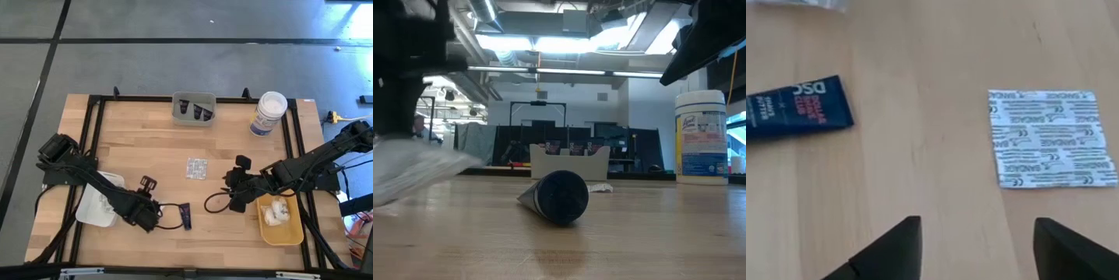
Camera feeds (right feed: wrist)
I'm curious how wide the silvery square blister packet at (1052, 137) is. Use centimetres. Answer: About 9.1cm across.
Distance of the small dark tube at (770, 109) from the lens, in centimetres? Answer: About 24.6cm.
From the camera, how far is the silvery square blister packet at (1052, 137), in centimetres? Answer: Roughly 28.1cm from the viewpoint.
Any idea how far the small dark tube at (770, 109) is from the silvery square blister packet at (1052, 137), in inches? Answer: About 8.1in apart.
